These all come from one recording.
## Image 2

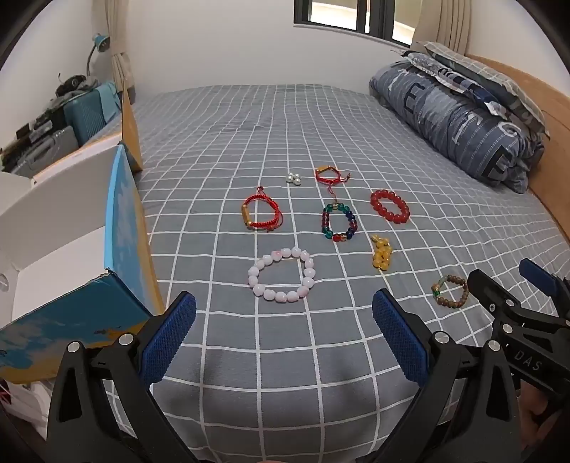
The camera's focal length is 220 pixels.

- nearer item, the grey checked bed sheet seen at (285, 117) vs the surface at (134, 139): The surface at (134, 139)
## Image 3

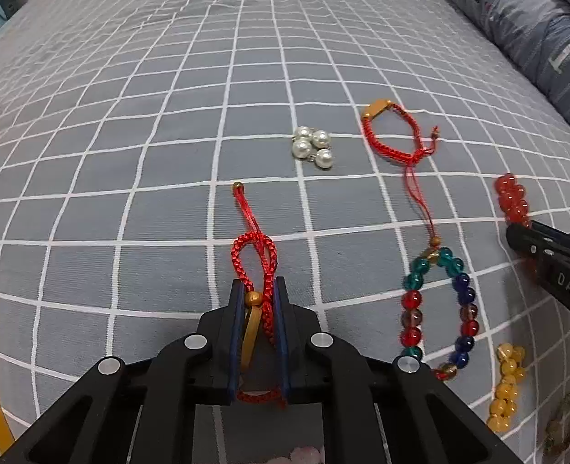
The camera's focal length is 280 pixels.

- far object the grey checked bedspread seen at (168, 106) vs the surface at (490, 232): The grey checked bedspread seen at (168, 106)
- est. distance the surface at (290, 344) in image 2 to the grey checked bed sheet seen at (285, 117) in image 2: 29 inches
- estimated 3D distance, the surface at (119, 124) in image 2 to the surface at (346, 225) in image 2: 42 inches
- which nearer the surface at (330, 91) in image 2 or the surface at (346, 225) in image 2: The surface at (346, 225) in image 2
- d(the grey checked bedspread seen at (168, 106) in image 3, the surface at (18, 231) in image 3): 6 inches
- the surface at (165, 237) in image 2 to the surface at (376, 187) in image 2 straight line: 14 inches
